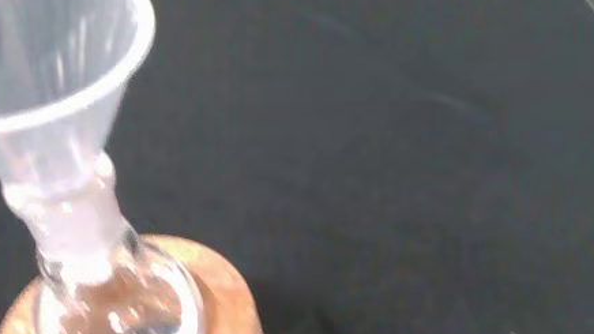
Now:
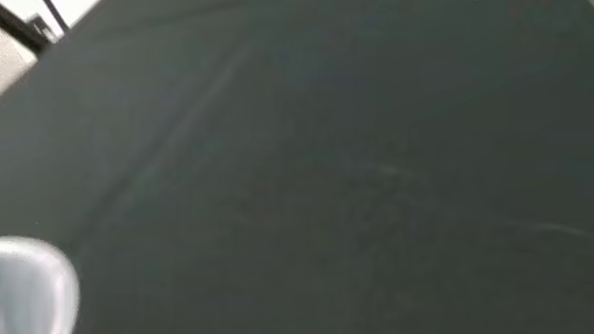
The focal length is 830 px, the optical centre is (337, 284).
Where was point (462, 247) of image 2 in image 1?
[378, 96]
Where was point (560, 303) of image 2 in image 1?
[446, 156]
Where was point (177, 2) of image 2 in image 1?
out of view
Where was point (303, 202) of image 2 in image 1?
[244, 23]
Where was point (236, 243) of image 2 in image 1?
[176, 43]
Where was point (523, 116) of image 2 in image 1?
[449, 2]
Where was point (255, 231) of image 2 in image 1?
[196, 37]
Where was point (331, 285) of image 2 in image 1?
[261, 100]
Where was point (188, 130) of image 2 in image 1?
out of view
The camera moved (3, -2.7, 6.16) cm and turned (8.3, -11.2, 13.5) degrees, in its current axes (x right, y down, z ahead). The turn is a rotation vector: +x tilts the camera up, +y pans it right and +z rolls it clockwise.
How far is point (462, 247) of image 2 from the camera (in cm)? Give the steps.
Match in image 1: (378, 96)
Lens distortion: small
Without the rotation = (378, 96) rotated by (-8.3, 11.2, -13.5) degrees = (509, 192)
Shift in y = 192 - 247 = -55 px
Pixels from centre = 192 - 284 = -92 px
Depth = (focal length * move down - pixels from centre * move ahead) / shift = (830 * (-2.7) - (-92) * 6.16) / (-55) = (-2241 - (-566.72)) / (-55) = -1674.28 / (-55) = 30.4 cm
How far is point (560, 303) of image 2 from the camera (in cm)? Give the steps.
Match in image 1: (446, 156)
Lens distortion: small
Without the rotation = (446, 156) rotated by (-8.3, 11.2, -13.5) degrees = (593, 232)
Shift in y = 232 - 303 = -71 px
Pixels from centre = 232 - 284 = -52 px
Depth = (focal length * move down - pixels from centre * move ahead) / shift = (830 * (-2.7) - (-52) * 6.16) / (-71) = (-2241 - (-320.32)) / (-71) = -1920.68 / (-71) = 27.1 cm
